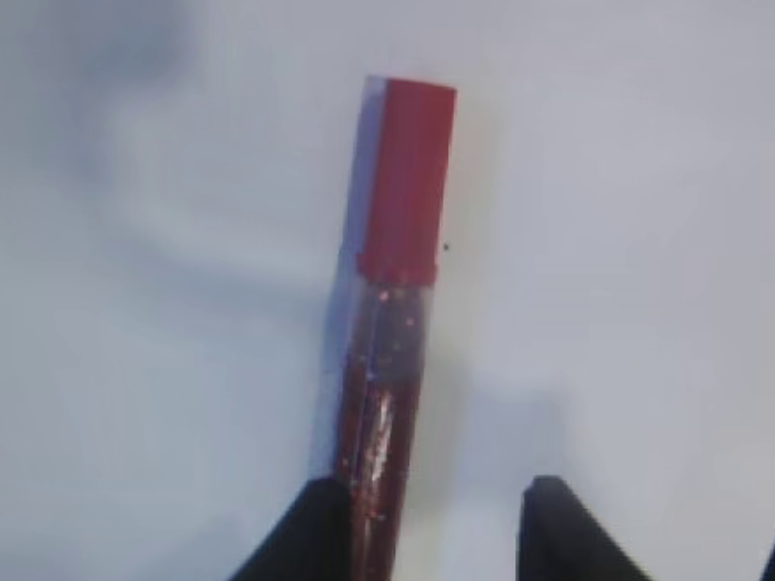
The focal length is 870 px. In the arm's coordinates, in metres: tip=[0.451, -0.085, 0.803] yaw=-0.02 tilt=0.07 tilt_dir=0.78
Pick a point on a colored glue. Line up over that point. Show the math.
Colored glue: pixel (389, 375)
Going straight down, the gripper lands at: (425, 426)
Gap right in the image ≈ -0.006 m
Gap up in the image ≈ 0.011 m
Image right, in the arm's axes = (cos(yaw), sin(yaw)) = (cos(-0.02), sin(-0.02)) = (1.000, -0.020)
Image up, in the arm's axes = (-sin(yaw), cos(yaw)) = (0.020, 1.000)
Move = gap right × image right + gap up × image up = -0.006 × (1.000, -0.020) + 0.011 × (0.020, 1.000) = (-0.006, 0.011) m
New position = tip + move = (0.451, -0.085) + (-0.006, 0.011) = (0.445, -0.074) m
Length of the move = √((-0.006)² + 0.011²) = 0.013 m
Already lined up (within 0.02 m)? 0.013 < 0.02, so yes
